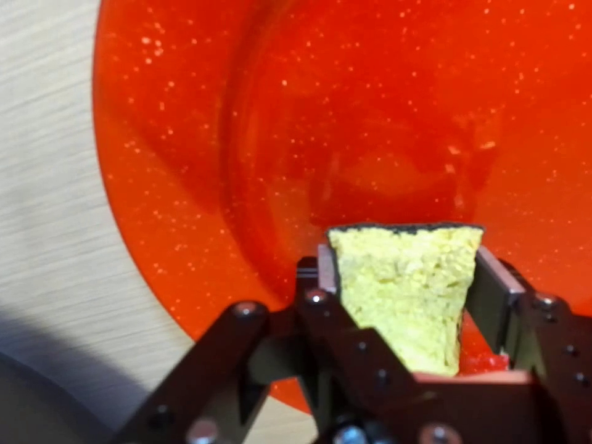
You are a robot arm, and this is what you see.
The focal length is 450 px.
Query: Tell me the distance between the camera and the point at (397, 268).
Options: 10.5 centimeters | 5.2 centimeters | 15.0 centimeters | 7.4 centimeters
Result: 15.0 centimeters
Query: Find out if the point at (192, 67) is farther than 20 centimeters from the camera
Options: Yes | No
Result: No
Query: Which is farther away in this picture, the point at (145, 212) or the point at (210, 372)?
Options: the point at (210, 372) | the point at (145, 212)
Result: the point at (145, 212)
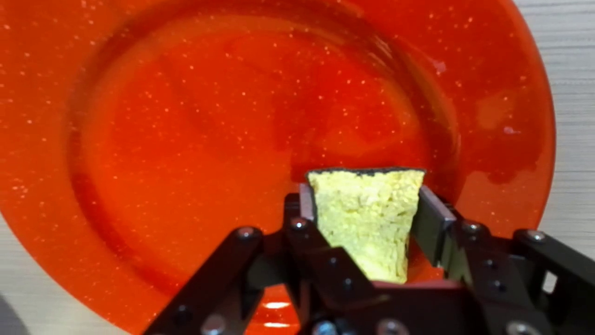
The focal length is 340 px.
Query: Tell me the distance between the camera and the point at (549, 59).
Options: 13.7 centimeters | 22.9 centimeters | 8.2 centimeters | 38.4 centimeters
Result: 13.7 centimeters
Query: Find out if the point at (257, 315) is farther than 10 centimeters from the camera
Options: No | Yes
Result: Yes
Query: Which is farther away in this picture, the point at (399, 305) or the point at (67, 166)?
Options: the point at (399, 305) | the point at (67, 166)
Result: the point at (67, 166)
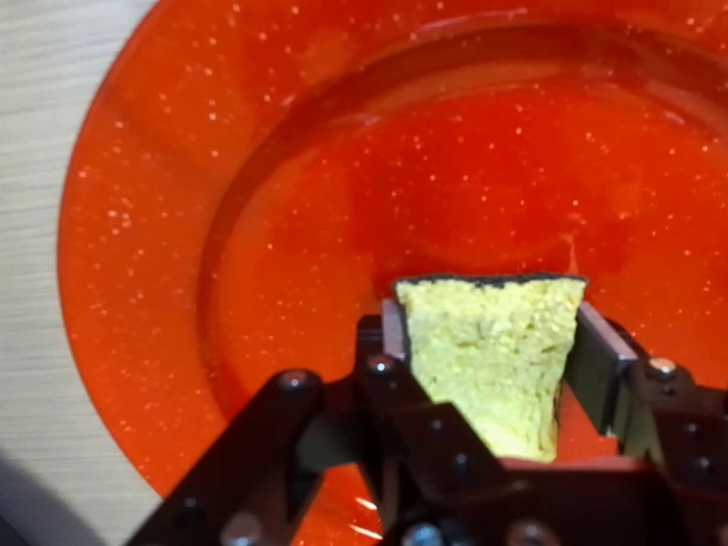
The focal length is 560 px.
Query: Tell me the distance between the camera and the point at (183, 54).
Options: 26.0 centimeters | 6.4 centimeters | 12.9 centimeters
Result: 12.9 centimeters
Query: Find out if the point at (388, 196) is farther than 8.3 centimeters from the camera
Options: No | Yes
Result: Yes
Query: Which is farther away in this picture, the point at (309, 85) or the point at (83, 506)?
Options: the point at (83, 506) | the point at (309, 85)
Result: the point at (83, 506)
